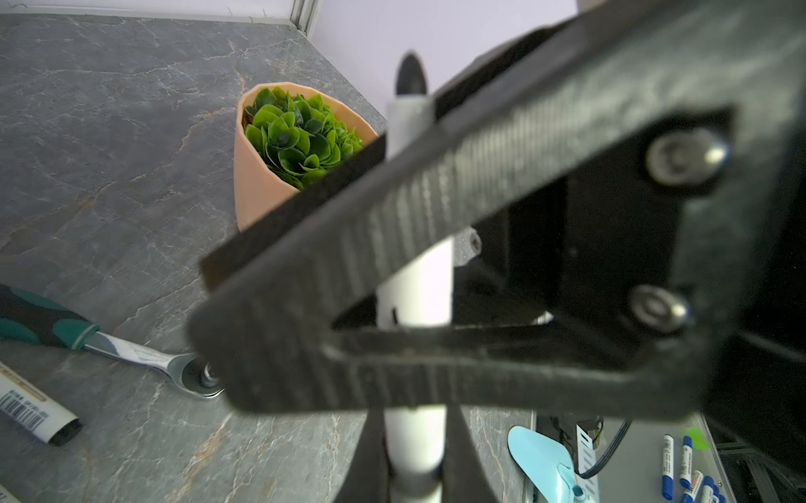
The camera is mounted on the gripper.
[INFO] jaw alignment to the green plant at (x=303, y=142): Left: 82 millimetres / up: 56 millimetres
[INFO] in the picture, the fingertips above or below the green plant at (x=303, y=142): Below
